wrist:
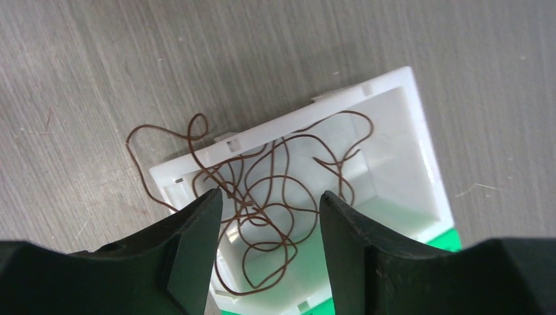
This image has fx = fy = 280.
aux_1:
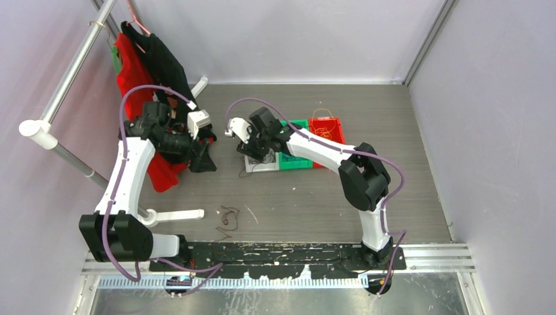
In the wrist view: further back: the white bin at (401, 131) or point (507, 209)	point (507, 209)
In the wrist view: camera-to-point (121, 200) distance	21.9 cm
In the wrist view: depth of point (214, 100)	22.8 cm
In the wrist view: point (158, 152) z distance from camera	22.2 cm
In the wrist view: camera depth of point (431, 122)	28.2 cm
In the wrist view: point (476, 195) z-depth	30.8 cm
